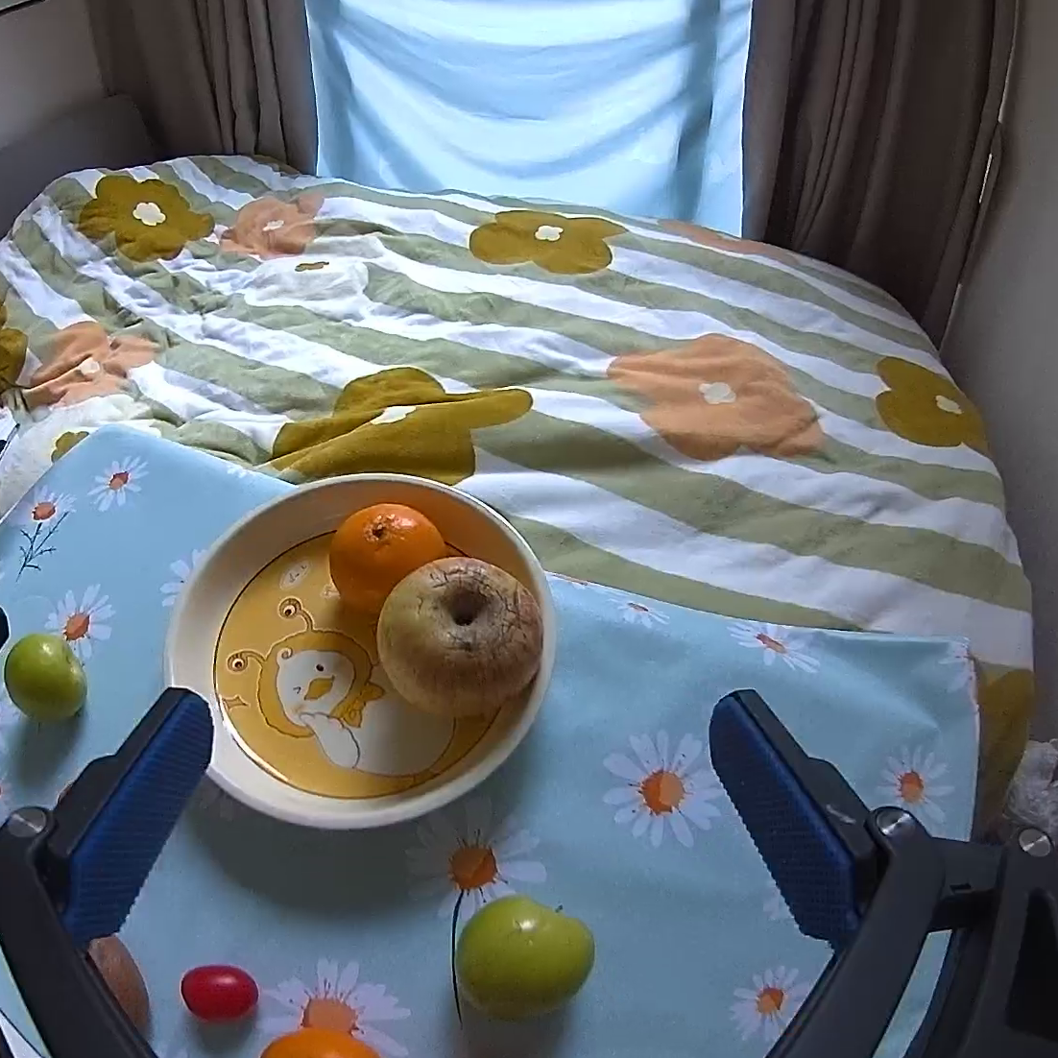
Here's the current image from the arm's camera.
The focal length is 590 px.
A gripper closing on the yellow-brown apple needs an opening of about 7.0 cm.
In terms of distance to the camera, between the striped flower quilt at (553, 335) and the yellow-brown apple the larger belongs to the striped flower quilt.
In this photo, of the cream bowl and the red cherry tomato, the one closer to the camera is the red cherry tomato.
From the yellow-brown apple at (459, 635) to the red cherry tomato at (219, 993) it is 19.5 cm.
